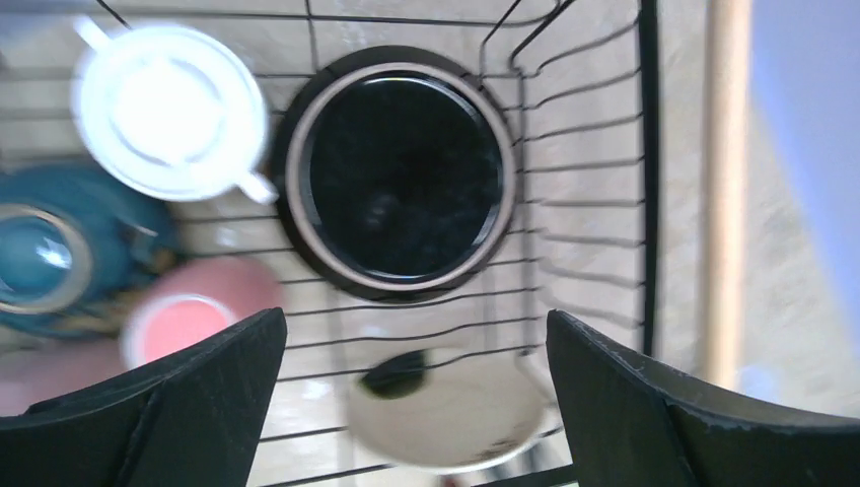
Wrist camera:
Q: If the robot was trying to centre the white cup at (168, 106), did its aim overshoot to the right?
A: Yes
Q: From the camera's perspective, if the gripper moves sideways to knock the white cup aside, is the gripper side closest to the white cup its right or left?
A: Left
